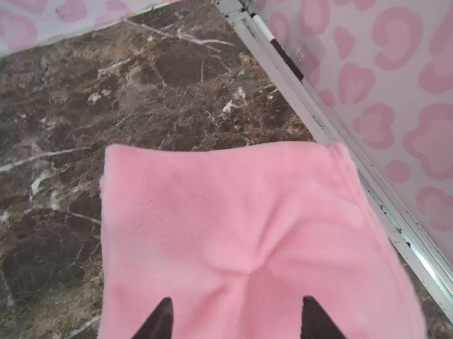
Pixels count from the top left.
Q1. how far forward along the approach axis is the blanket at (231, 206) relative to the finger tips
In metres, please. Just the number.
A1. 0.122

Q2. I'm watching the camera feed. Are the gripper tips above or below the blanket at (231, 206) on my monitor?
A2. Below

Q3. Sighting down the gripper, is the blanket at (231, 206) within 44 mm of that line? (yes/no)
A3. Yes

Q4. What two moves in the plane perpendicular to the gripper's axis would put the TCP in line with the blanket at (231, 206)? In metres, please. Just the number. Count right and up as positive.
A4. [-0.007, -0.029]

